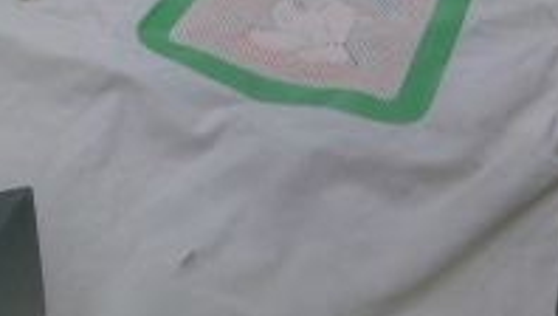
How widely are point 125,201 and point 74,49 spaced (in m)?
0.06

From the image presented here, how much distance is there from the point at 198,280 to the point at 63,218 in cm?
3.9

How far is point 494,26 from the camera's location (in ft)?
0.64

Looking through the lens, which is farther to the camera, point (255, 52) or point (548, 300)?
point (255, 52)

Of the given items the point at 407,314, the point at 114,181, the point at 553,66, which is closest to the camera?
the point at 407,314

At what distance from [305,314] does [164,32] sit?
0.10m

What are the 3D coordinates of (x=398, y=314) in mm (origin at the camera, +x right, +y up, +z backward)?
(27, -35, -138)

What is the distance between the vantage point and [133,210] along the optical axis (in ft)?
0.51

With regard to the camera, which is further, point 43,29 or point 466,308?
point 43,29

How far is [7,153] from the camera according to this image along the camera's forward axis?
0.17 metres

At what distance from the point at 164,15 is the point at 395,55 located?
0.249 feet

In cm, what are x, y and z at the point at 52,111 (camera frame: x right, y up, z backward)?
(-6.5, 1.3, -17.3)

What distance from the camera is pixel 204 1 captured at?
207 mm

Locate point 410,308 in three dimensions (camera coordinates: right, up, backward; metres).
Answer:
(0.029, -0.034, -0.139)

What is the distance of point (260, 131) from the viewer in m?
0.17

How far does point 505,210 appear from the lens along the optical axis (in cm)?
15.3

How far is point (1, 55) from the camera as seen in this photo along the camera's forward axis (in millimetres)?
188

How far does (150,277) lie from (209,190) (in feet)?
0.09

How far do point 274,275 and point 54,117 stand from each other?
79 mm

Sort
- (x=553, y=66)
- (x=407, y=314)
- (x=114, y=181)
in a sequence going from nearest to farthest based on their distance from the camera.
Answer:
(x=407, y=314) → (x=114, y=181) → (x=553, y=66)

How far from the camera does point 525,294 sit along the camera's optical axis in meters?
0.14

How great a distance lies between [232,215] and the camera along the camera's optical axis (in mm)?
153

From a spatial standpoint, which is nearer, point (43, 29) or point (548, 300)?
point (548, 300)
